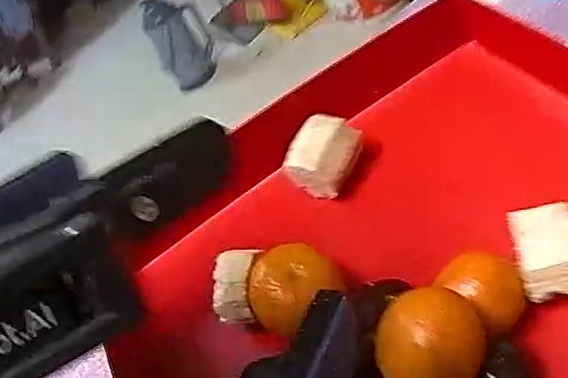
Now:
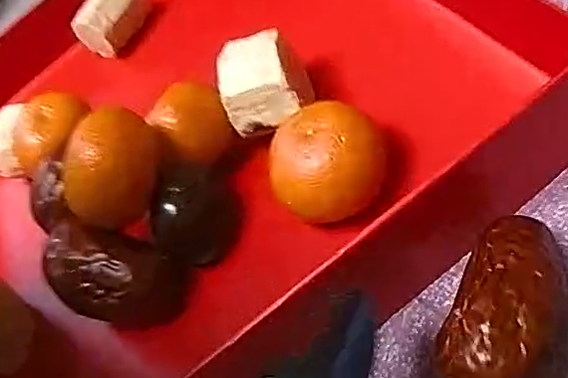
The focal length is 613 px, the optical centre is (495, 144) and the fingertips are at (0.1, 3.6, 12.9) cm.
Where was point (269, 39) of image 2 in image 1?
[564, 214]
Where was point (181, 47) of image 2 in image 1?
[406, 193]
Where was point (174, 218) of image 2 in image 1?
out of view
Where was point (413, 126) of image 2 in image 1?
out of view
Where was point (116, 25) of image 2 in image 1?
[340, 172]
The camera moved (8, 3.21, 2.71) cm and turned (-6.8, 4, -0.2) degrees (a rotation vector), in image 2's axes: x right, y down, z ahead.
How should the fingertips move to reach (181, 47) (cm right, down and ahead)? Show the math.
In image 1: (406, 193)
Lens distortion: too large to triangulate
Estimated depth ≈ 23.7 cm
Right of the camera ≈ -13.5 cm
Down from the camera ≈ -4.2 cm
Offset = (right, down, depth) - fingertips = (-13.5, -4.2, 23.7) - (0.1, 3.6, 12.9) = (-13.6, -7.8, 10.8) cm
Between the fingers? no
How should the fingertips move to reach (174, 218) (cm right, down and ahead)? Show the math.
In image 1: out of view, so can't triangulate
Estimated depth ≈ 15.6 cm
Right of the camera ≈ -9.1 cm
Down from the camera ≈ 2.1 cm
Offset = (right, down, depth) - fingertips = (-9.1, 2.1, 15.6) - (0.1, 3.6, 12.9) = (-9.2, -1.5, 2.7) cm
Between the fingers? no
